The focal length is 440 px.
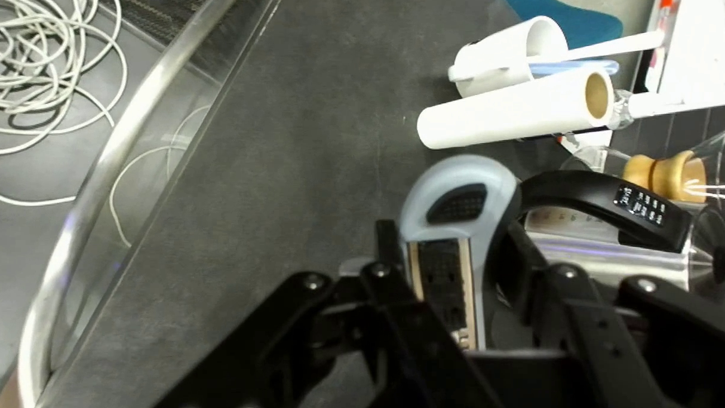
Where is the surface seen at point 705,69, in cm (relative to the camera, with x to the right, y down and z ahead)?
(65.3, -25.6, 82.3)

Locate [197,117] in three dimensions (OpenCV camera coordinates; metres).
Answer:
(-0.156, -0.082, 0.420)

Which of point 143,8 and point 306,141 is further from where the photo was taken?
point 143,8

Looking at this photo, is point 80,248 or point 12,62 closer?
point 80,248

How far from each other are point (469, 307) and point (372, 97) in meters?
0.377

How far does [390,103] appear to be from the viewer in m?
0.510

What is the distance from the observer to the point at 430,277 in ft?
0.508

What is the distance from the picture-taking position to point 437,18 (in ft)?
1.816

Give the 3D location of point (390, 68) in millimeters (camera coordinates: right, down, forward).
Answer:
(32, -158, 510)

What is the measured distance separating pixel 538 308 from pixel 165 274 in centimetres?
32.6

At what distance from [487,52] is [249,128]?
28.6 cm

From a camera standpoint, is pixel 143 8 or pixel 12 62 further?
pixel 143 8

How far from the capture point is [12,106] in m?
0.965

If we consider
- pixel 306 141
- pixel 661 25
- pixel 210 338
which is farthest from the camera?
pixel 661 25

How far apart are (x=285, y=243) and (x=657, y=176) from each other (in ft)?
1.640

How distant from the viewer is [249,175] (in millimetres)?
412

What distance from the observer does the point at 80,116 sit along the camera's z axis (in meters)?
1.043

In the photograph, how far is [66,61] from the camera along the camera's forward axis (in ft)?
3.355

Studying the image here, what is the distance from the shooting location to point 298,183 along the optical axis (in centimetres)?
44.1

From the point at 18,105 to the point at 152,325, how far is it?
2.930 feet

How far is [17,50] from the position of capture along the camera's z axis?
975mm

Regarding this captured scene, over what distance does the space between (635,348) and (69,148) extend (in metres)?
1.205

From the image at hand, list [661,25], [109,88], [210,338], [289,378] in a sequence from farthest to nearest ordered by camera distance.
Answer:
[109,88]
[661,25]
[210,338]
[289,378]
